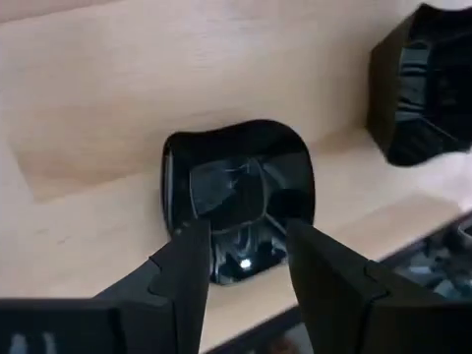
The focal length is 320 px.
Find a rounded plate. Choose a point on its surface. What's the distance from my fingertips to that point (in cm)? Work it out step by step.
Where the fingertips would meet: pixel (253, 235), depth ≈ 11.0 cm
Rounded plate: pixel (237, 192), depth ≈ 15.1 cm
Forward = object depth - fingertip depth = 15.1 - 11.0 = 4.1 cm
Right of the fingertips ≈ -0.4 cm
Down from the fingertips ≈ -1.3 cm
Straight-line distance = sqrt(forward^2 + right^2 + down^2) = sqrt(4.1^2 + (-0.4)^2 + (-1.3)^2) = 4.3 cm
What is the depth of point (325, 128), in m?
0.20
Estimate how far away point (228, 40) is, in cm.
15.4
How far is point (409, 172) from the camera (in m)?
0.25
